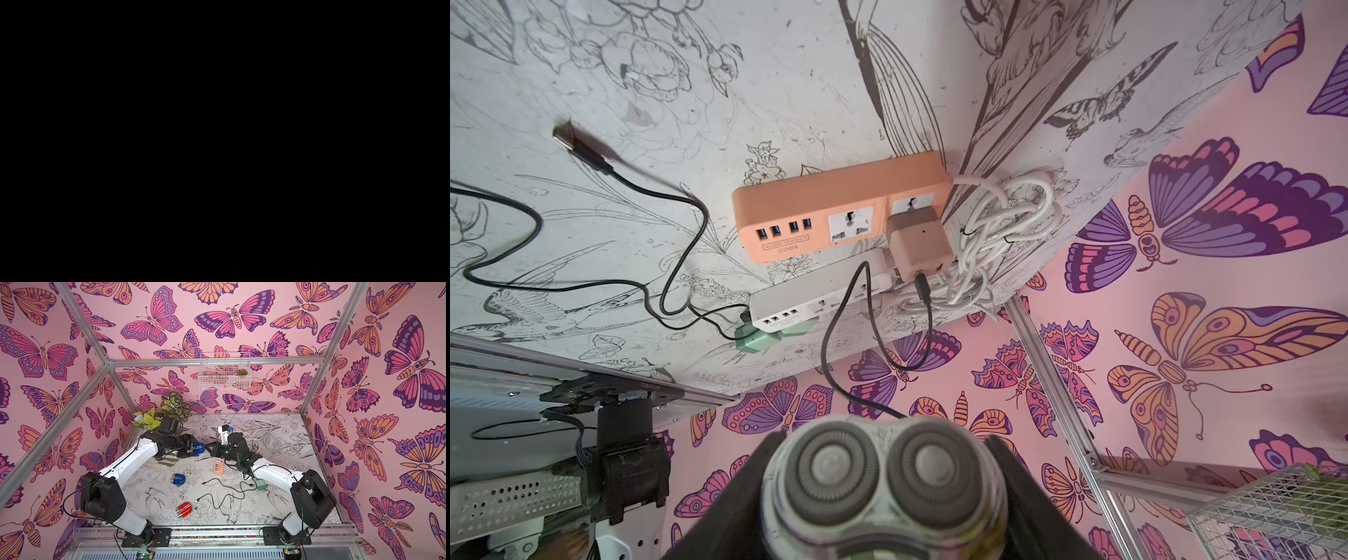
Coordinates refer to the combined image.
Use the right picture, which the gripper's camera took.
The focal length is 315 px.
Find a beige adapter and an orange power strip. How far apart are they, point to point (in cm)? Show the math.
Beige adapter: pixel (916, 248), depth ~ 23.7 cm
Orange power strip: pixel (838, 214), depth ~ 22.6 cm
Offset across the image ~ 6.1 cm
Depth offset = 23.7 - 22.6 = 1.1 cm
Distance = sqrt(offset across the image**2 + depth offset**2) = sqrt(6.1**2 + 1.1**2) = 6.2 cm
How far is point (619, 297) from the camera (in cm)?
27.8
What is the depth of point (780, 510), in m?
0.062
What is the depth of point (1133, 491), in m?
0.565
